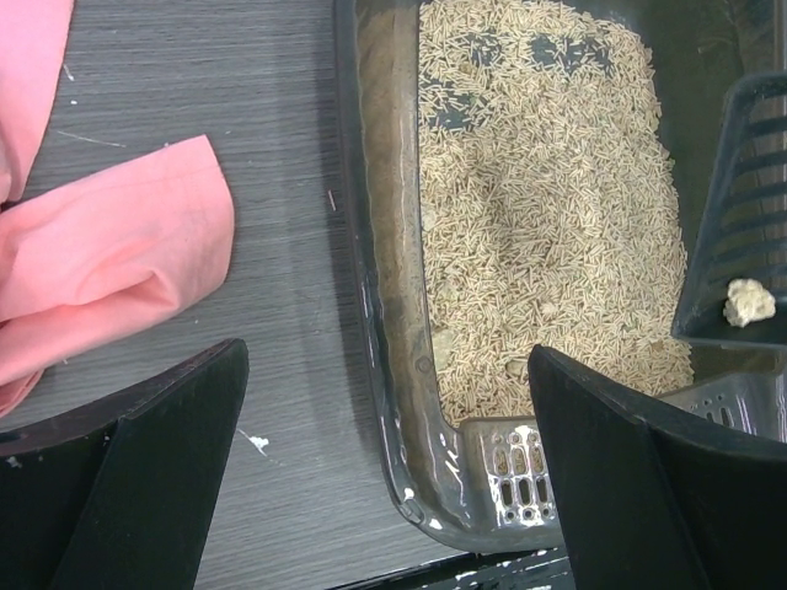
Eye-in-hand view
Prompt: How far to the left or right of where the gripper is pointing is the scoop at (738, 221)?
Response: 11.6 cm to the right

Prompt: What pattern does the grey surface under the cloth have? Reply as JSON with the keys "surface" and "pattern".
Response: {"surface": "grey", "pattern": "wood grain streaks"}

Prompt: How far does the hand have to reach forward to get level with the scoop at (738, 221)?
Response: ~3.8 cm

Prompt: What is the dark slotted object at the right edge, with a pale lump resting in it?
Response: A litter scoop

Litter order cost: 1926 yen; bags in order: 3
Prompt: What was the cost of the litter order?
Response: The litter order cost 1926 yen.

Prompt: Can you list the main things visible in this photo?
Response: There is a pink cloth, a litter box filled with pellets, a slotted scoop holding a pale clump, and two black gripper fingers, all over a grey surface.

